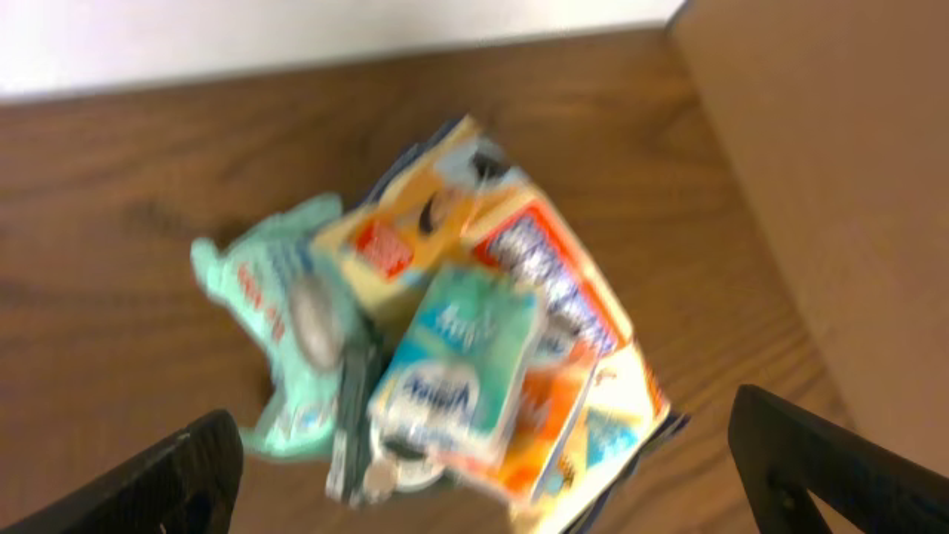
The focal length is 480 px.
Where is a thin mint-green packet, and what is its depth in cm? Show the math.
Location: (248, 275)
Edges: (263, 221), (329, 452)
Size in the image = √((329 − 263)² + (452 − 221)²) = 240 px
Actual size ≈ 11.3 cm
Distance from the camera = focal length × actual size / size in the image = 480 × 11.3 / 240 = 22.6 cm
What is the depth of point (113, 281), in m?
0.233
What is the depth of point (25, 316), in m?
0.219
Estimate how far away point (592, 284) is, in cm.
24.3
